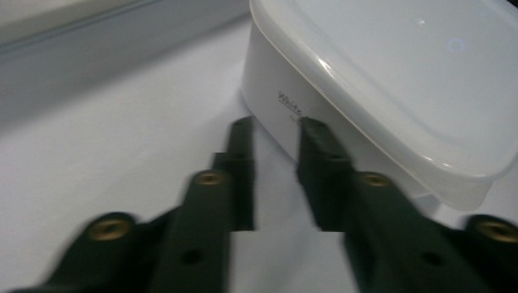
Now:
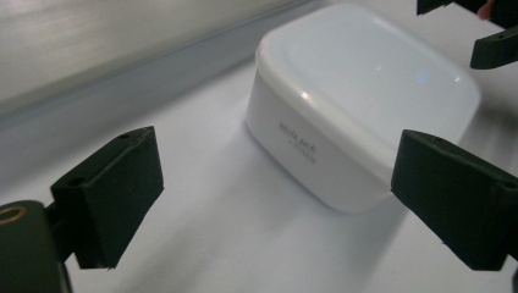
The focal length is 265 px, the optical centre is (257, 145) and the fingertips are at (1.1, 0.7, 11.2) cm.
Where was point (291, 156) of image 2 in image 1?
[292, 137]
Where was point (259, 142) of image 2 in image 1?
[256, 116]
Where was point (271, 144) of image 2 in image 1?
[269, 120]
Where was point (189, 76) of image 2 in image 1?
[177, 31]
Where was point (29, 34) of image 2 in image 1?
out of view
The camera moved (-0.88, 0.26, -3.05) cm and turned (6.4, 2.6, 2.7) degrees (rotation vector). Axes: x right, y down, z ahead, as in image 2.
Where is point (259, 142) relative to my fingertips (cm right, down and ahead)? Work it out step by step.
In image 1: (256, 116)
Lens distortion: small
Without the rotation = (256, 116) rotated by (-6.4, -2.6, -2.7) degrees = (243, 146)
Disparity in x = 243 - 259 = -16 px
Pixels from centre = 243 - 257 = -14 px
Depth = (focal length * move right - pixels from centre * move ahead) / disparity = (265 * (-0.88) - (-14) * (-3.05)) / (-16) = (-233.2 - 42.7) / (-16) = -275.9 / (-16) = 17.2 cm
Right of the camera = (x - centre x) * depth / focal length = (259 - 257) * 17.2 / 265 = 0.1 cm
Down from the camera = (y - centre y) * depth / focal length = (142 - 145) * 17.2 / 265 = -0.2 cm
From the fingertips = (right, down, depth) - fingertips = (0.1, -0.2, 17.2) - (1.1, 0.7, 11.2) = (-1.0, -0.9, 6.0) cm
If I closed now, would that point be between the fingertips? no
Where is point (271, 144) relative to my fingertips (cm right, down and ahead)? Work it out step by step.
In image 1: (269, 120)
Lens distortion: small
Without the rotation = (269, 120) rotated by (-6.4, -2.6, -2.7) degrees = (256, 149)
Disparity in x = 256 - 271 = -15 px
Pixels from centre = 256 - 257 = -1 px
Depth = (focal length * move right - pixels from centre * move ahead) / disparity = (265 * (-0.88) - (-1) * (-3.05)) / (-15) = (-233.2 - 3.05) / (-15) = -236.25 / (-15) = 15.8 cm
Right of the camera = (x - centre x) * depth / focal length = (271 - 257) * 15.8 / 265 = 0.8 cm
Down from the camera = (y - centre y) * depth / focal length = (144 - 145) * 15.8 / 265 = -0.1 cm
From the fingertips = (right, down, depth) - fingertips = (0.8, -0.1, 15.8) - (1.1, 0.7, 11.2) = (-0.3, -0.8, 4.6) cm
If I closed now, would that point be between the fingertips? no
